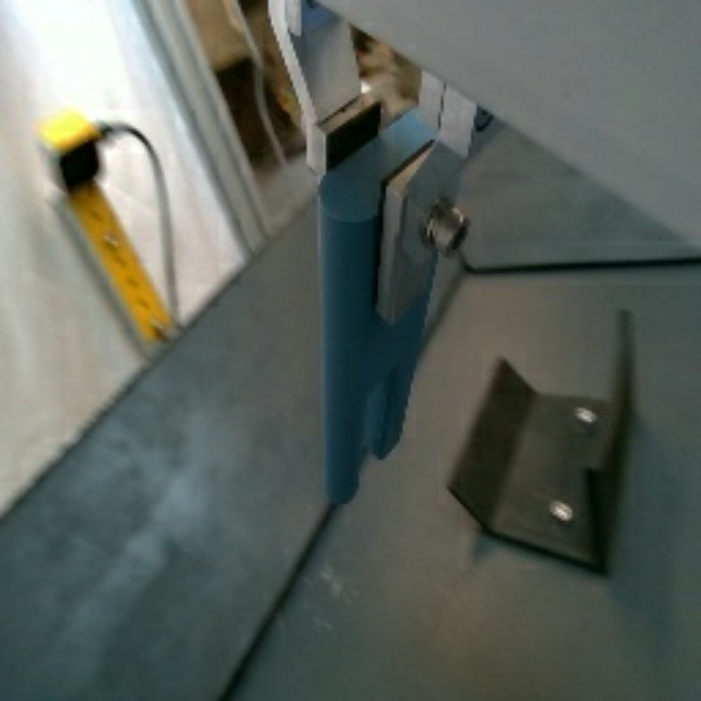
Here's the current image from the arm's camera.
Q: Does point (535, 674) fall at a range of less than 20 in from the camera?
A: Yes
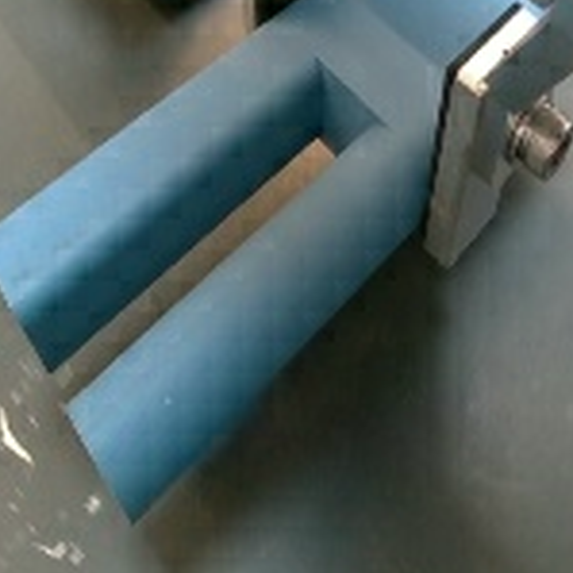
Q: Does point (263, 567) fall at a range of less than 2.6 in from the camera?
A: No
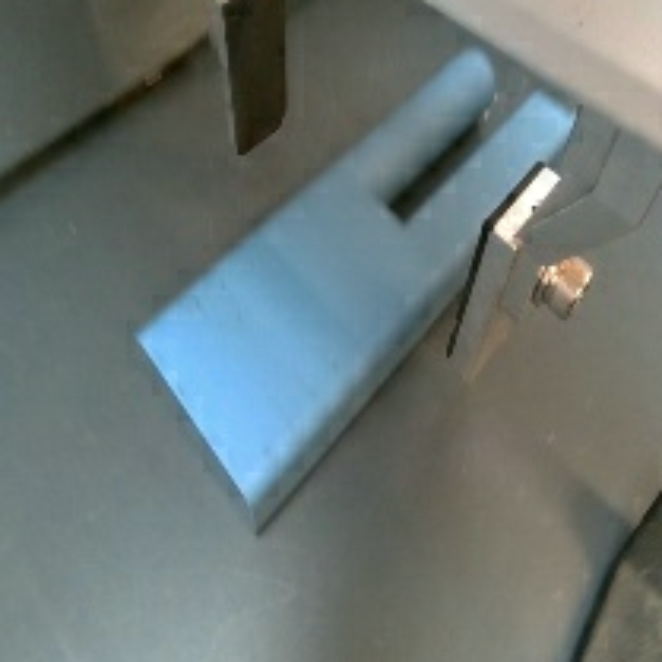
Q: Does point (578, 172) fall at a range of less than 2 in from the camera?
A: No
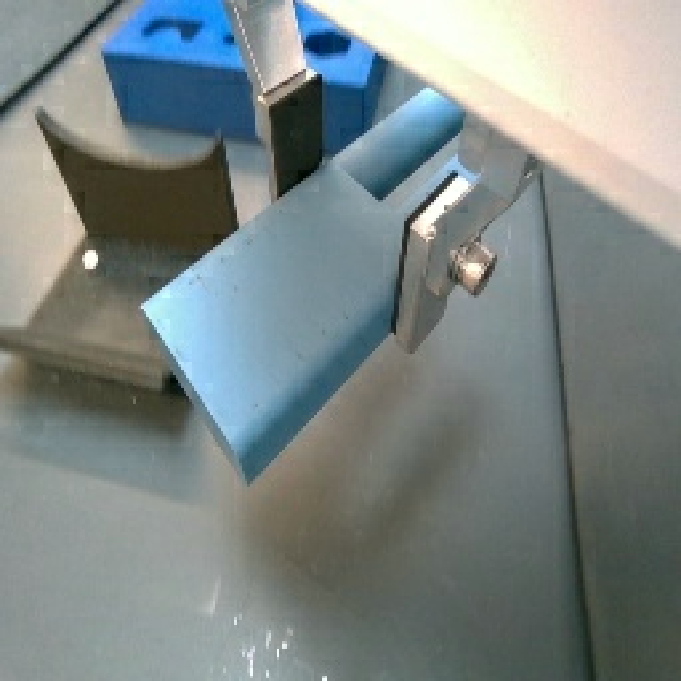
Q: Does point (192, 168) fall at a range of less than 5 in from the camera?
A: No
